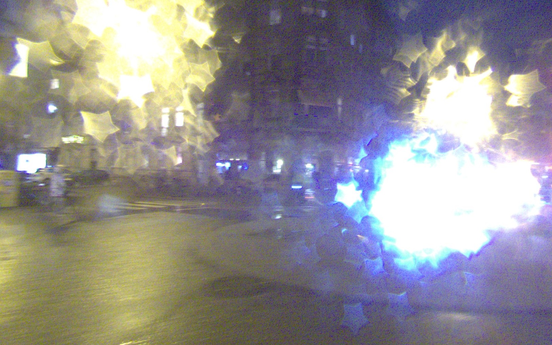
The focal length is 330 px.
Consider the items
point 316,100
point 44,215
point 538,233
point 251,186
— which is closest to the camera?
point 538,233

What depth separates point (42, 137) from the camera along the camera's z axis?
44.5 m

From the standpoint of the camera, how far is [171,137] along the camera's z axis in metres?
31.1

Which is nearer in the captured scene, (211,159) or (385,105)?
(211,159)

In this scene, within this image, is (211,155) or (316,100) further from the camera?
(211,155)

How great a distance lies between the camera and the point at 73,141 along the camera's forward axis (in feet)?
126

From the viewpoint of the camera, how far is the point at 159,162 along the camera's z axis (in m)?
32.3

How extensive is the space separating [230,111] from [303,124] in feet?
22.8

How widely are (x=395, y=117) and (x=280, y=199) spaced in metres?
30.9

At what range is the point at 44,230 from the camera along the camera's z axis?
34.9ft

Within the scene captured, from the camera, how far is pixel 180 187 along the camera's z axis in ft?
68.5

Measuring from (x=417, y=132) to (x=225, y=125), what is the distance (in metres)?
40.3

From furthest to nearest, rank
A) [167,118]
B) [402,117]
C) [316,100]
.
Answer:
[402,117]
[167,118]
[316,100]

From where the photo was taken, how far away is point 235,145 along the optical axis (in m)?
26.9

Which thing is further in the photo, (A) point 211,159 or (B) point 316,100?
(A) point 211,159

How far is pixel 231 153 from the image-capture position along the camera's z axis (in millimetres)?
30400

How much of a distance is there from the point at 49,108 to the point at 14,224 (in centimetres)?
4258

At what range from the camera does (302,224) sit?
850cm

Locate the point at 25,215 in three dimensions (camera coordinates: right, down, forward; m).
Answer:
(-7.60, 1.26, 10.48)

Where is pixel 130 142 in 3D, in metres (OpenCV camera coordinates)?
(-14.71, -2.96, 34.32)

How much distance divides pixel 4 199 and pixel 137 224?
21.4ft

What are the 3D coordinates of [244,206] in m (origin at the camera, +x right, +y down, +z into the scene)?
(-1.30, 1.37, 13.90)

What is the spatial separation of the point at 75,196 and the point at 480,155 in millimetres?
17441
